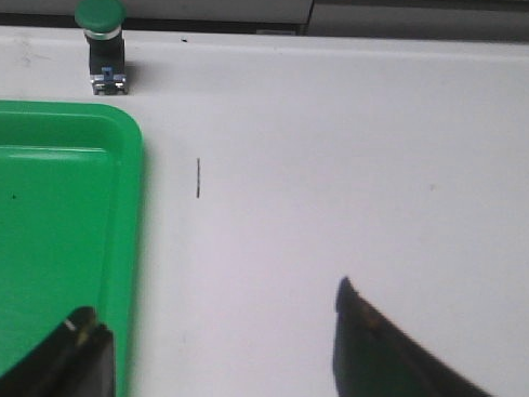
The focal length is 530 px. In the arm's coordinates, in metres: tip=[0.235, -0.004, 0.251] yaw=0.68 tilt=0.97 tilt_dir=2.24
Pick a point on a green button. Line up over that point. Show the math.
Green button: pixel (101, 13)
Where the gripper would land: below the image
Offset right in the image ≈ -0.084 m
Offset up in the image ≈ 0.305 m
Image right, in the arm's axes = (cos(yaw), sin(yaw)) = (cos(0.68), sin(0.68)) = (0.778, 0.629)
Image up, in the arm's axes = (-sin(yaw), cos(yaw)) = (-0.629, 0.778)
Move = offset right · image right + offset up · image up = -0.084 · (0.778, 0.629) + 0.305 · (-0.629, 0.778) = (-0.257, 0.184) m
Target = tip + move = (0.235, -0.004) + (-0.257, 0.184) = (-0.022, 0.180) m
Length of the move = √((-0.257)² + 0.184²) = 0.316 m
Lined up to begin with (within 0.02 m)? 0.316 ≥ 0.02, so no
